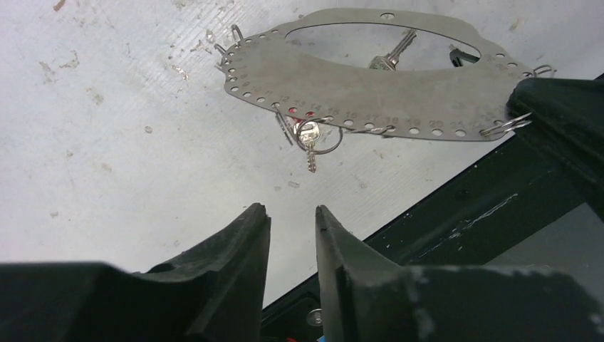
The distance between the lens and point [231, 253] is 3 inches.
The range from the camera to point [216, 100] is 11 inches.
When point [414, 85] and point [234, 239] are compared by camera distance, the farther is point [414, 85].
